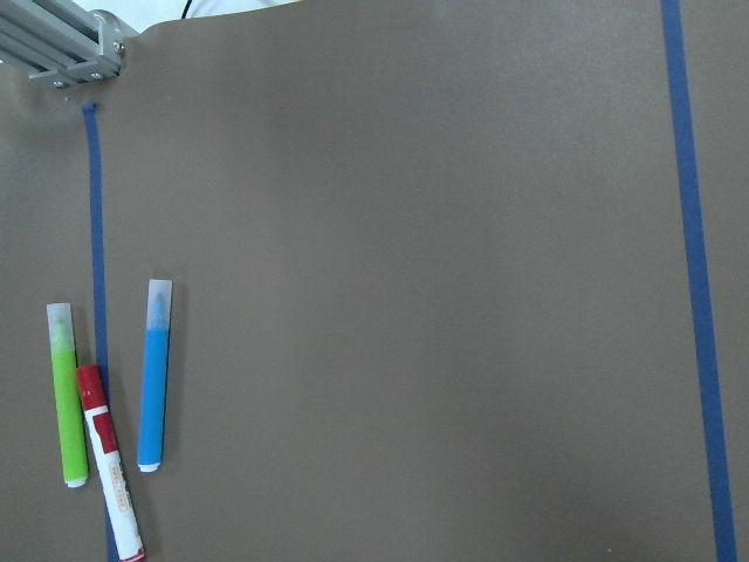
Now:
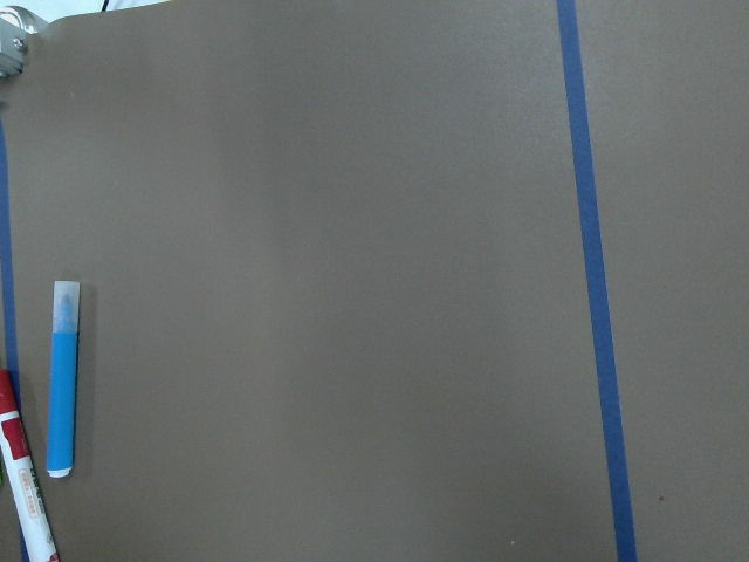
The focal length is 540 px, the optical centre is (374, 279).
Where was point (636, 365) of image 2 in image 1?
[739, 376]
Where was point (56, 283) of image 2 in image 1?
[151, 282]
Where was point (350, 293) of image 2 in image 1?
[446, 297]
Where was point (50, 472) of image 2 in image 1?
[141, 466]
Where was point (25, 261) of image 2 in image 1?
[117, 259]
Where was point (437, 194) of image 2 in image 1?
[536, 202]
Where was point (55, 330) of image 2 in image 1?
[149, 327]
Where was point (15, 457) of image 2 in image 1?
[106, 451]
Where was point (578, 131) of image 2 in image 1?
[683, 142]
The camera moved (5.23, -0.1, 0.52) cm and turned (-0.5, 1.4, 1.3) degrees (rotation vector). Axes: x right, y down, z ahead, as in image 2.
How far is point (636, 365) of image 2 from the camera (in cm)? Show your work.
Same point in image 1: (739, 376)
Lens distortion: small
Without the rotation = (739, 376) rotated by (0.5, -1.4, -1.3) degrees = (722, 362)
Shift in x = 722 − 636 = 86 px
Pixels from centre = 722 − 374 = 348 px
Depth = (focal length × move right − pixels from centre × move ahead) / shift = (540 × 5.23 − 348 × 0.52) / 86 = (2824.2 − 180.96) / 86 = 2643.24 / 86 = 30.7 cm
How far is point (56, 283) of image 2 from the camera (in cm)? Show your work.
Same point in image 1: (151, 282)
Lens distortion: small
Without the rotation = (151, 282) rotated by (0.5, -1.4, -1.3) degrees = (135, 283)
Shift in x = 135 − 56 = 79 px
Pixels from centre = 135 − 374 = -239 px
Depth = (focal length × move right − pixels from centre × move ahead) / shift = (540 × 5.23 − (-239) × 0.52) / 79 = (2824.2 − (-124.28)) / 79 = 2948.48 / 79 = 37.3 cm
